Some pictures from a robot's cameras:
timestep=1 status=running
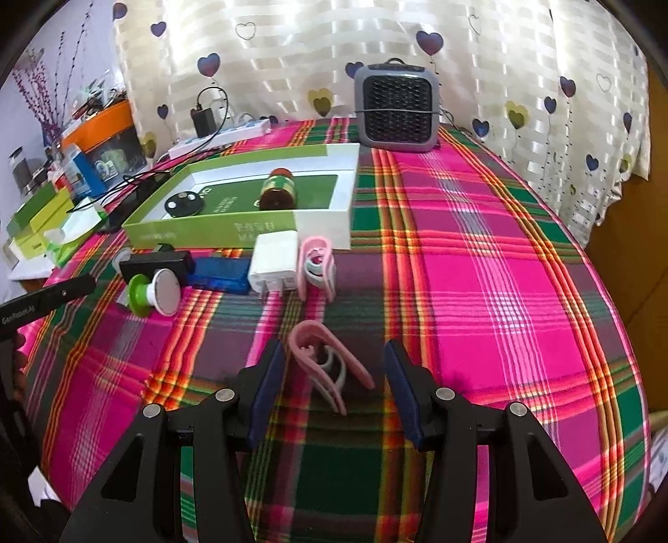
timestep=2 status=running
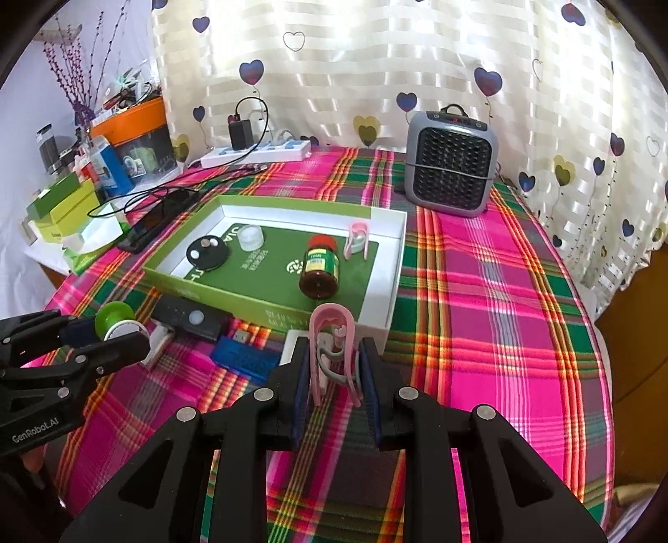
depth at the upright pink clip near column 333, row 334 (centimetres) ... 12
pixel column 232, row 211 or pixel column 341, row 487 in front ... pixel column 341, row 487
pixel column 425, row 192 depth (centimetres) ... 30
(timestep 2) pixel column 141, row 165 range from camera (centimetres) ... 47
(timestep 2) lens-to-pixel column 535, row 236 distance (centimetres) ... 28
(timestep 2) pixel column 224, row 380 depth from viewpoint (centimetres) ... 17
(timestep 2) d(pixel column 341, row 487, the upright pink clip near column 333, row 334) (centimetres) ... 10
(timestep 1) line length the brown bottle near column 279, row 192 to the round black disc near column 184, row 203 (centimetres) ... 13
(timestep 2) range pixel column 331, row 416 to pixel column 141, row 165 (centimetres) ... 69
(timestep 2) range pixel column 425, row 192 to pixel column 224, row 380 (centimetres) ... 30
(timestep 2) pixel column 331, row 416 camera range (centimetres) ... 15
